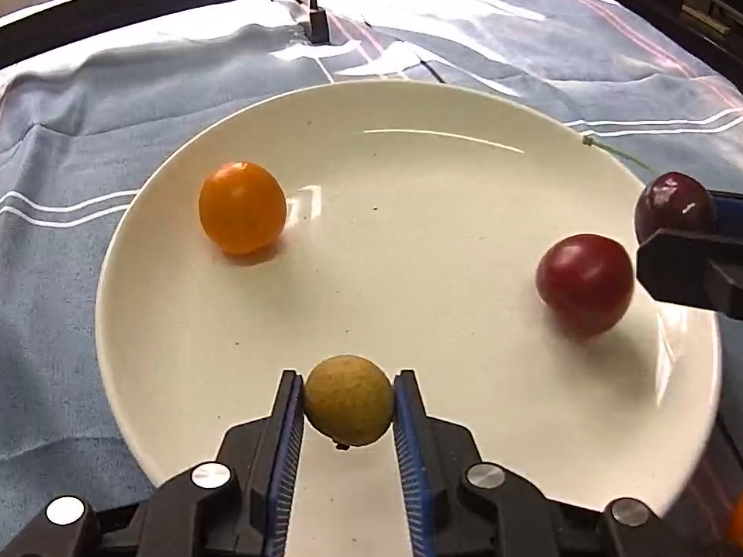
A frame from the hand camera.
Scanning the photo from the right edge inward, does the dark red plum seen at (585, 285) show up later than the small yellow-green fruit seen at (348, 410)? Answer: no
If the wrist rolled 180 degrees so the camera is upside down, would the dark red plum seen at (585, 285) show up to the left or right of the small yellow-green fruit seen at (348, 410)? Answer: left
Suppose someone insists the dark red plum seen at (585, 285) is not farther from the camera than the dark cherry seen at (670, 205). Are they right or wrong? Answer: wrong
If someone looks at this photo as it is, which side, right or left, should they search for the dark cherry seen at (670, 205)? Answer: right
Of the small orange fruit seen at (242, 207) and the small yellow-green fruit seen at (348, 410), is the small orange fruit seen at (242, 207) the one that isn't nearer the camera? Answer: yes
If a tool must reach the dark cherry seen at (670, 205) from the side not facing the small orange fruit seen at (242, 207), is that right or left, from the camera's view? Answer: right
